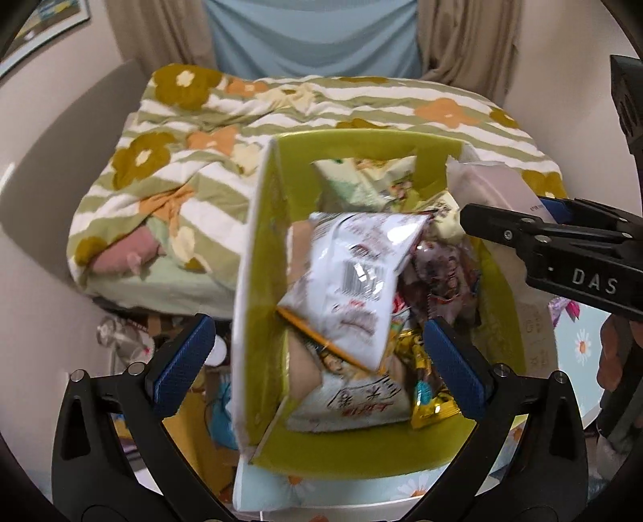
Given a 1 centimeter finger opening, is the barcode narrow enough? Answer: no
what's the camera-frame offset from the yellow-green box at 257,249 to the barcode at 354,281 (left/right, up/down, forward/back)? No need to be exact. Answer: 7 centimeters to the right, then 2 centimeters down, then 4 centimeters back
